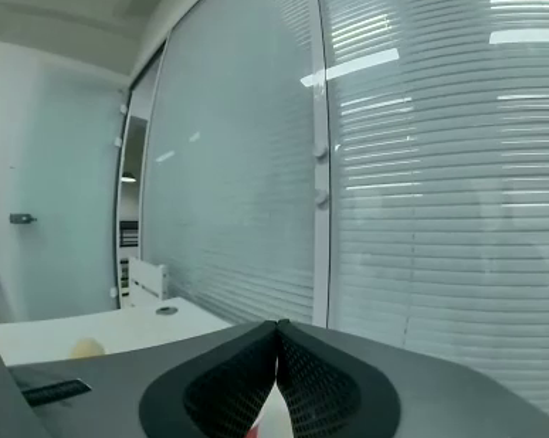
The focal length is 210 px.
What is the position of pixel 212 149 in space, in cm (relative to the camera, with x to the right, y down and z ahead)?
(-21.3, -23.5, 69.0)

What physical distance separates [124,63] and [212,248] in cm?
239.6

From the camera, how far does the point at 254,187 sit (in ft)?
1.851

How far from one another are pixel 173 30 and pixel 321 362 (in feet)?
5.987

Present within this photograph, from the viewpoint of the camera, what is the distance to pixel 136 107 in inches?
70.52

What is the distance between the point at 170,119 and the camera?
918 millimetres

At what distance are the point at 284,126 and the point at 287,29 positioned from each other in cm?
33.2

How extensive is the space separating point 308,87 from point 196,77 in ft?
2.043

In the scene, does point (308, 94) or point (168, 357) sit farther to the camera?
point (308, 94)

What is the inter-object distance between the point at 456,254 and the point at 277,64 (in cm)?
62.4

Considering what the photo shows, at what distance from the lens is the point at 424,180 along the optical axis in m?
0.314

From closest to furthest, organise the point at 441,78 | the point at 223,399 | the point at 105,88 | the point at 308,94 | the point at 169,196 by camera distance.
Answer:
the point at 223,399, the point at 441,78, the point at 308,94, the point at 169,196, the point at 105,88

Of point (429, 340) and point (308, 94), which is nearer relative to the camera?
point (429, 340)

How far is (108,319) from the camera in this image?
0.462 meters

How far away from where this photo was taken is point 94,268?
151.6 cm

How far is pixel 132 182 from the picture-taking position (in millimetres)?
1880

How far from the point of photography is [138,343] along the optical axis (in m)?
0.389

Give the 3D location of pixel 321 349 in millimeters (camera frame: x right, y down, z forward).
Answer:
(20, 57, 84)

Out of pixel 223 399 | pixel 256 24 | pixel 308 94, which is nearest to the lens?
pixel 223 399

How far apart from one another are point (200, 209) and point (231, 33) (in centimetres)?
70.2

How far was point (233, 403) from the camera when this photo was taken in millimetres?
78

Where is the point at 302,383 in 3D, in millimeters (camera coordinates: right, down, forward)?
(13, 77, 86)

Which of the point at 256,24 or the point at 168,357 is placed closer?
the point at 168,357
